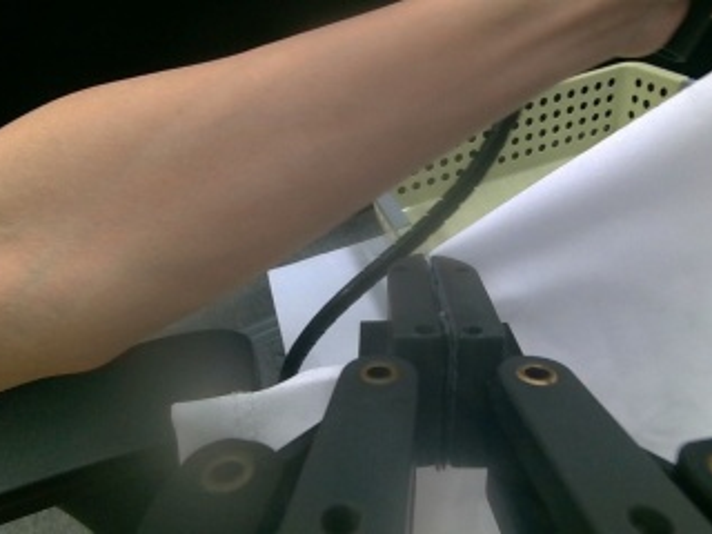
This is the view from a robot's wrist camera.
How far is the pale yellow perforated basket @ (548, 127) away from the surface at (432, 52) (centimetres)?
34.1 centimetres

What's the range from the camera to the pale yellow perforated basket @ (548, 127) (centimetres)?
45.5 centimetres

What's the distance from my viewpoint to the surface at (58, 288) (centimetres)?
16.7 centimetres

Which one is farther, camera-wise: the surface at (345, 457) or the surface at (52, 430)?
the surface at (52, 430)

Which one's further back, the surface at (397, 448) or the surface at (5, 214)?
the surface at (5, 214)

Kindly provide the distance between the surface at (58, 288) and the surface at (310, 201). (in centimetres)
8.9 centimetres

